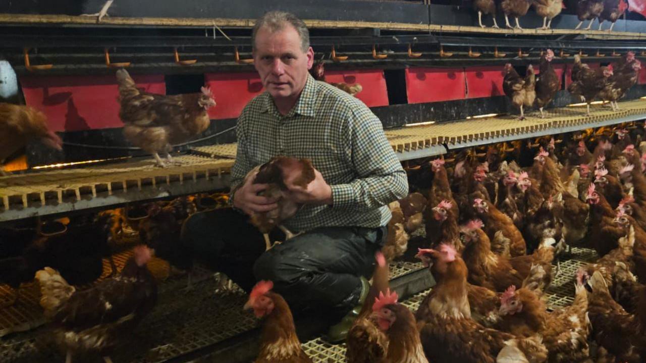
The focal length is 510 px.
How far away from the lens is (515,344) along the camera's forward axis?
2.05 metres

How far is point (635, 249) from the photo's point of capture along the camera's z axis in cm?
311

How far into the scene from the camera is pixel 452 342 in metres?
2.10

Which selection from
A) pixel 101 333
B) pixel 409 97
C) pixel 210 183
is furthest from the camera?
pixel 409 97

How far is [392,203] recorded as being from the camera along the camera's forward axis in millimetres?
3602

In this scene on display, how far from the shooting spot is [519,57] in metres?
6.35

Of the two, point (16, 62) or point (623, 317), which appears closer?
point (623, 317)

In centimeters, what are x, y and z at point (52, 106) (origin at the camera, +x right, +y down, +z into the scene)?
(-172, -48, 325)

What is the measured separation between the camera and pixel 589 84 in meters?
6.28

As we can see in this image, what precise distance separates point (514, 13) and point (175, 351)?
534 centimetres

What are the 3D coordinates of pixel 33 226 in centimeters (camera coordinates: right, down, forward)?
(-170, 26, 302)

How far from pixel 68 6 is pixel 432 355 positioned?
2.97 metres

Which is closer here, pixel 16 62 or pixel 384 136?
pixel 384 136

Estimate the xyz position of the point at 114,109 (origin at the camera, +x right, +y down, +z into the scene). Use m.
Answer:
(-1.42, -0.49, 3.49)

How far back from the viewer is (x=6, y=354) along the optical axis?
256cm

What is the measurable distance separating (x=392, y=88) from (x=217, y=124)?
85.6 inches

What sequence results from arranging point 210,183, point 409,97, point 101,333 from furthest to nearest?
point 409,97 > point 210,183 > point 101,333

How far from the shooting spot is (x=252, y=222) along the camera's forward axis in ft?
7.86

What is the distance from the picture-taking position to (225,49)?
3.90 metres

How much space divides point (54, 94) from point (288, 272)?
2.06 meters

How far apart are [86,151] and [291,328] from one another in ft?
7.00

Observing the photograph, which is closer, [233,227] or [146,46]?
[233,227]

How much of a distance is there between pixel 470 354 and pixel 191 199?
7.56ft
